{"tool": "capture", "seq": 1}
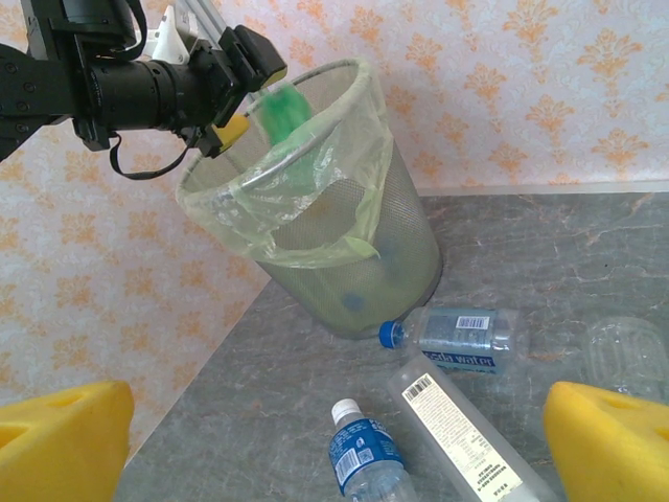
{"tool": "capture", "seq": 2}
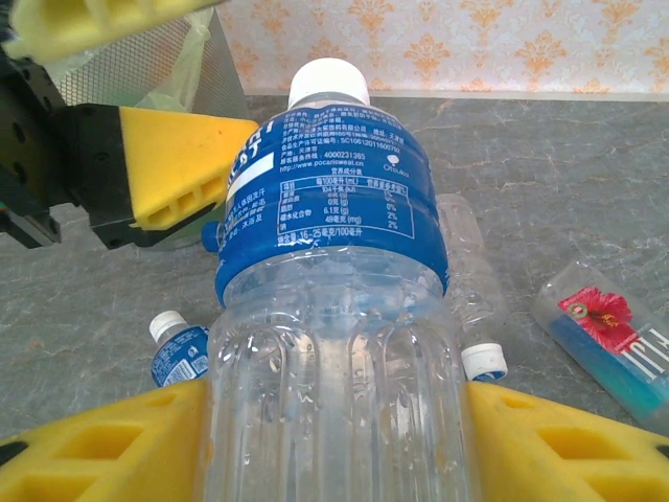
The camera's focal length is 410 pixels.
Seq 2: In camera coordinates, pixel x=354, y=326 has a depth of 8.0 centimetres.
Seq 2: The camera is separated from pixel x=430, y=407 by 7.8 centimetres.
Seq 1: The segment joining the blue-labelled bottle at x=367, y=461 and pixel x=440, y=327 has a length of 15.1 centimetres.
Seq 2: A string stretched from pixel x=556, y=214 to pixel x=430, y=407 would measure 39.6 centimetres.
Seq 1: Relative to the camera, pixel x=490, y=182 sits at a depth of 66.9 centimetres.
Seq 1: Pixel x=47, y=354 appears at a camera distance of 59.6 centimetres.
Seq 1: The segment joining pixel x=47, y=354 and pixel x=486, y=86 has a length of 73.7 centimetres.
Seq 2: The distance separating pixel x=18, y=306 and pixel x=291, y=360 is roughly 52.8 centimetres.
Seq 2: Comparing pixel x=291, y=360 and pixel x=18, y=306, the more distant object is pixel x=18, y=306.
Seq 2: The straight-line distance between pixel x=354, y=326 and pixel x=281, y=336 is 1.4 centimetres.
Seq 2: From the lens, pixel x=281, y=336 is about 8.0 centimetres away.
